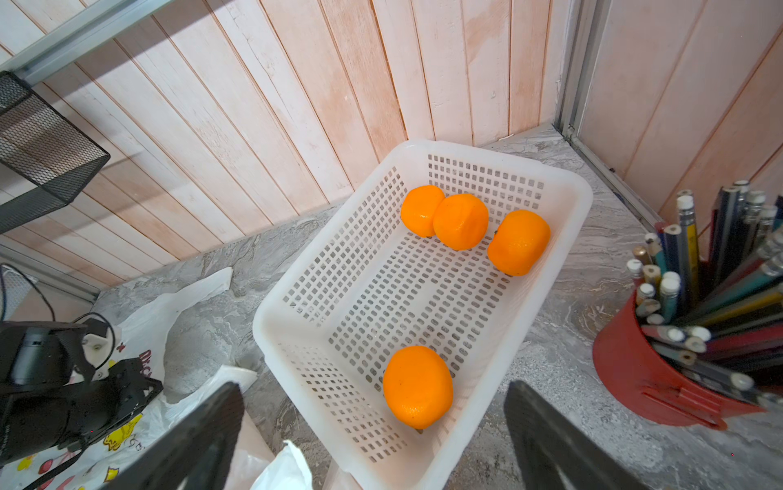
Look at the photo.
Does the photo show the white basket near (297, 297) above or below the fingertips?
above
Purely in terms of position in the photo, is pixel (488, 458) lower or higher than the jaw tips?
lower
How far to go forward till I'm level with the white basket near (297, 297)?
about 0.233 m
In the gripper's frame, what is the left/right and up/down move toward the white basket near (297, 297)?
left 0.108 m and down 0.138 m
